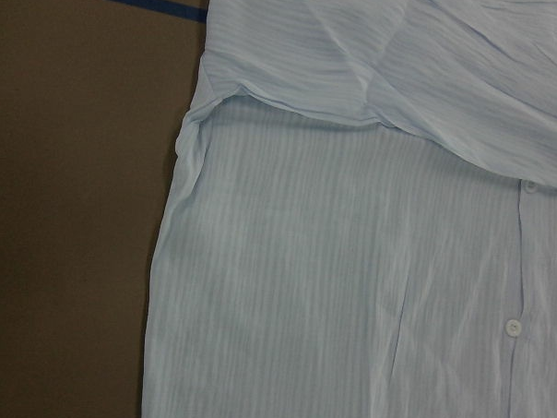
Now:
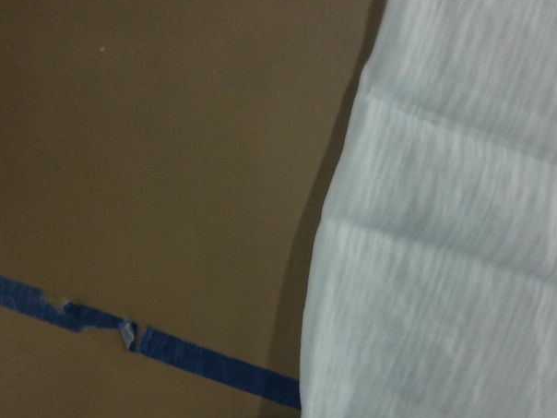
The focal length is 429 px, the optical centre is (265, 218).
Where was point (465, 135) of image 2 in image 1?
out of view
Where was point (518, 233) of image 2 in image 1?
out of view
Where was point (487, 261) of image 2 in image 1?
out of view
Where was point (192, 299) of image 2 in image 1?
out of view
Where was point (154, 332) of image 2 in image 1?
out of view
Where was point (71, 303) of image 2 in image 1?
out of view
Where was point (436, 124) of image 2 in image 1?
out of view
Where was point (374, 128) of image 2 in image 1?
out of view
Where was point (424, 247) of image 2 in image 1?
out of view
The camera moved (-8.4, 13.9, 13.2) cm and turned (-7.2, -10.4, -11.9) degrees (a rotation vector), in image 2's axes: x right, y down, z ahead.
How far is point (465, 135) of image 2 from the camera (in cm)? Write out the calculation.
Same point in image 1: out of view, so can't triangulate
Depth by eye ≈ 15.0 cm
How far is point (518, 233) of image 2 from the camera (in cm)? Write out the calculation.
Same point in image 1: out of view, so can't triangulate
Depth by eye ≈ 15.1 cm
